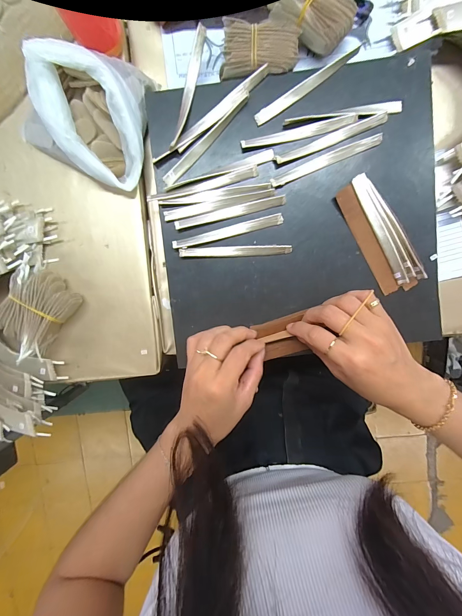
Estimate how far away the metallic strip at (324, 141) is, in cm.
29.1
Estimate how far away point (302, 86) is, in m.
0.28
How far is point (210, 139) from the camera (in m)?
0.29
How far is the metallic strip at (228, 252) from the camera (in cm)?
30.6
